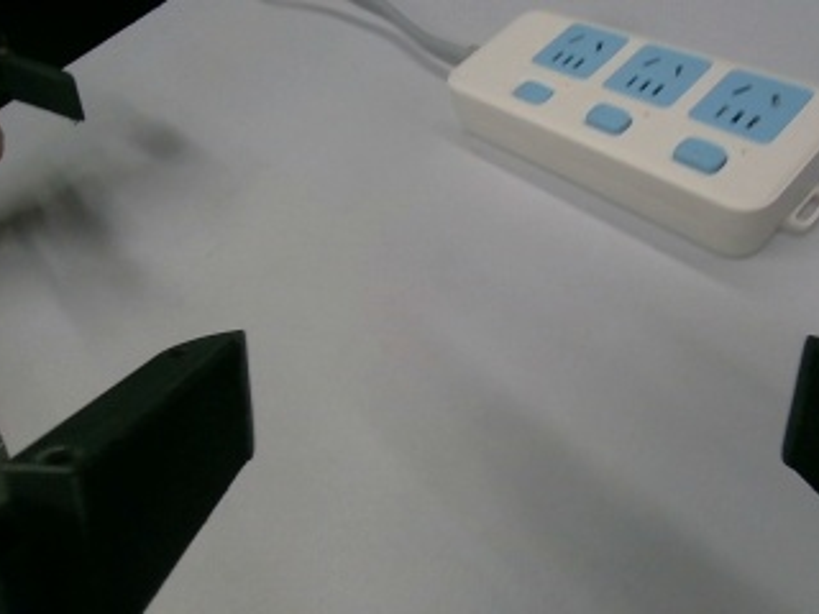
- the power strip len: 6.6in
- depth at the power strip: 8.4in
